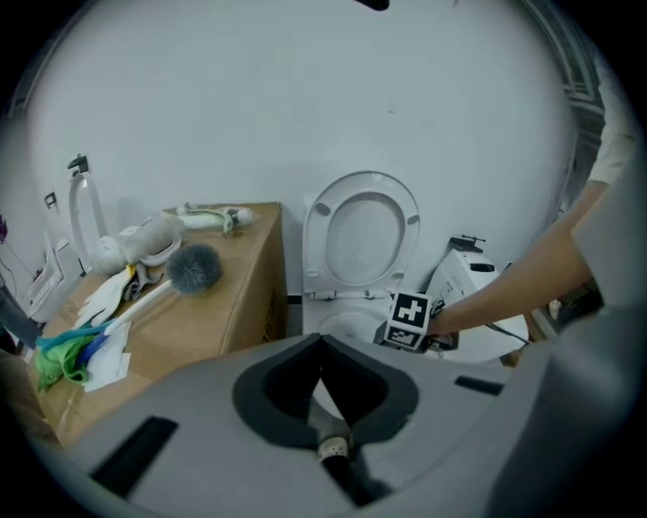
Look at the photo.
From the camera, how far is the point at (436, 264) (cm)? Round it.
~86 centimetres
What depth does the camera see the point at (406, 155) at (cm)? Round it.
~49 centimetres
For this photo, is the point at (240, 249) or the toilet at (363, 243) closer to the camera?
The point at (240, 249)
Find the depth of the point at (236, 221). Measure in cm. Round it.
~40 centimetres
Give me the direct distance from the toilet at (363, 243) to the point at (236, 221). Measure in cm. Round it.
~38 centimetres
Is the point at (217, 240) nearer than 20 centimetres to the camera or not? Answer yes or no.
No
